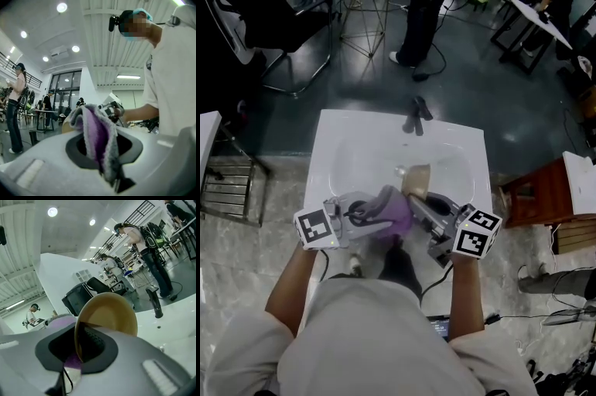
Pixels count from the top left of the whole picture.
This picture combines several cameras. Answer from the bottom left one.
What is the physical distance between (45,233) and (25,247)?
3.412 m

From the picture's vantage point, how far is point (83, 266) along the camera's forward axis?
3.629 meters

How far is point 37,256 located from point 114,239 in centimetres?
601.4

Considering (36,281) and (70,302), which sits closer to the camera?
(70,302)

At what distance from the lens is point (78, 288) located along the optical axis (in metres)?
1.423

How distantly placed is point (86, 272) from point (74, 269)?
0.644 metres

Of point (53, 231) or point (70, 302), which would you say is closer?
point (70, 302)

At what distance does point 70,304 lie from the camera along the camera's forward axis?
1.714 meters

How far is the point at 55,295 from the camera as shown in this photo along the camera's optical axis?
1.511 m

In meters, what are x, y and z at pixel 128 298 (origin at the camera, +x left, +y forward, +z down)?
(-0.902, 2.036, 0.037)

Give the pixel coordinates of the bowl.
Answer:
[110, 311]

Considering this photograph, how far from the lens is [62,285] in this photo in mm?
2384

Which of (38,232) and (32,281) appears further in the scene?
(32,281)

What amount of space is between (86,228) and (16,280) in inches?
251.32

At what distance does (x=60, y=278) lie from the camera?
7.966 feet

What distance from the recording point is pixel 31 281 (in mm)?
2035

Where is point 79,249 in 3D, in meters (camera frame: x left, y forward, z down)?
(1.799, 6.094, -5.339)

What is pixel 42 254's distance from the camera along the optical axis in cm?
205.8
